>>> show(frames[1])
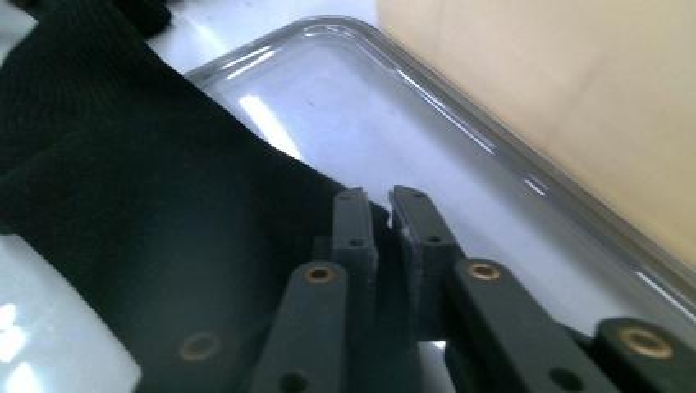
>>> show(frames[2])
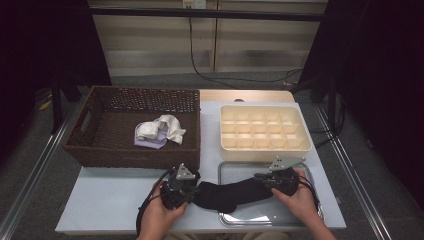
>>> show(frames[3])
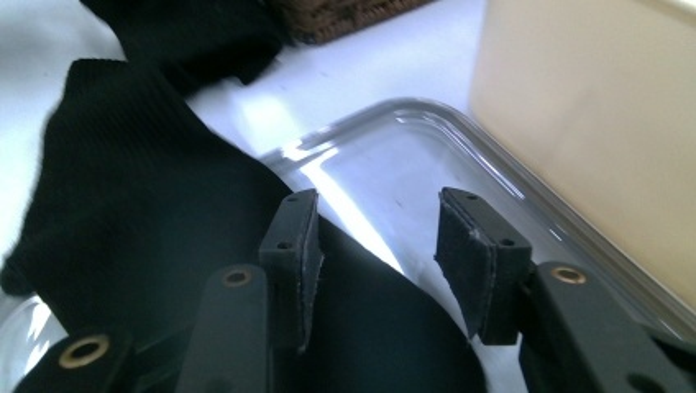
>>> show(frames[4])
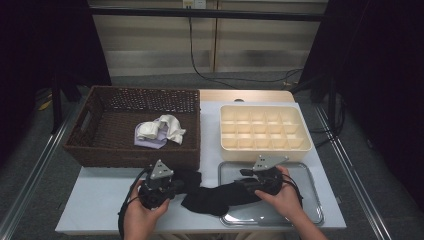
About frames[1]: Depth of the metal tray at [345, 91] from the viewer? 15.5 cm
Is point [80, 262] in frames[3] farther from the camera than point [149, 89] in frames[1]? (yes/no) no
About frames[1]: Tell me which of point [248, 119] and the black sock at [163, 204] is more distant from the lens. point [248, 119]
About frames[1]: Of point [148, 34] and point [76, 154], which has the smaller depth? point [76, 154]
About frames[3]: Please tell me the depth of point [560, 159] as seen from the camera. 12.3 cm
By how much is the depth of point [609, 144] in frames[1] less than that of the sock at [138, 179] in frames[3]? 2.3 cm
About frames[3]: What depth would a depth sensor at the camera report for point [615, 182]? 10.9 cm
